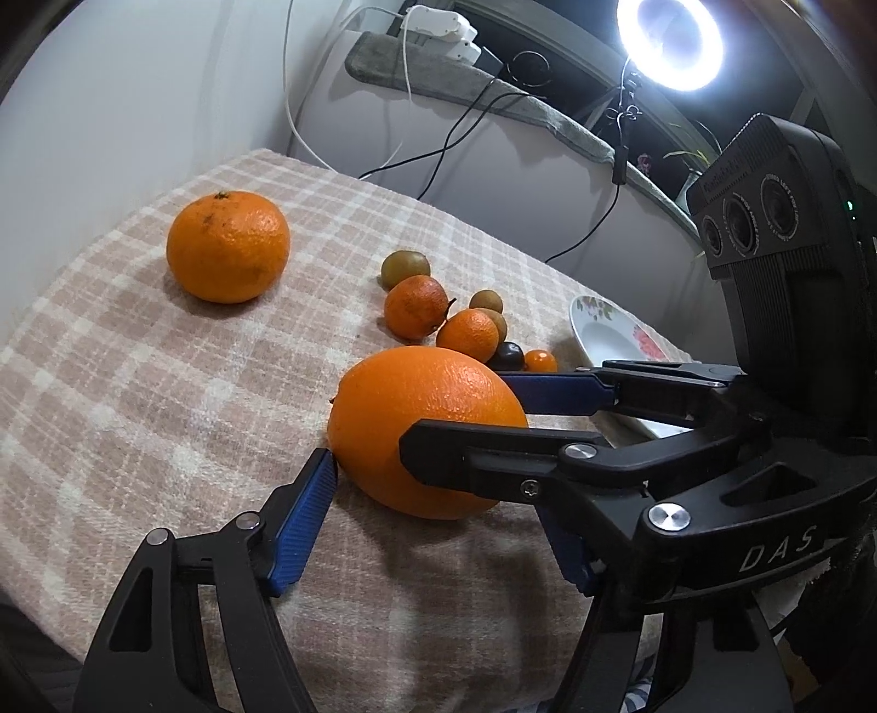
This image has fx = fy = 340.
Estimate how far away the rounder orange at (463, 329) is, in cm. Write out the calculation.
True span ≈ 3.2 cm
Endpoints: (445, 323), (498, 342)
Span in the image = √((498 - 445)² + (342 - 323)²) = 56 px
Distance from the camera = focal length · true span / span in the image = 340 · 3.2 / 56 = 19.4 cm
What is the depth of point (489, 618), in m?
0.111
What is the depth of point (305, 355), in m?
0.162
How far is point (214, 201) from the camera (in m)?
0.132
